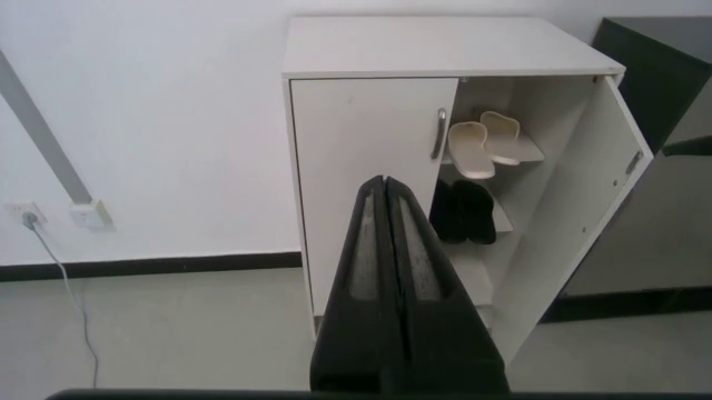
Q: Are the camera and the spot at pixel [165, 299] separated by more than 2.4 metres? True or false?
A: false
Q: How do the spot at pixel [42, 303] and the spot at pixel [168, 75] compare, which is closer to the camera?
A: Looks like the spot at pixel [168, 75].
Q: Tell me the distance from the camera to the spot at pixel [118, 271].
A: Roughly 1.09 metres from the viewpoint.
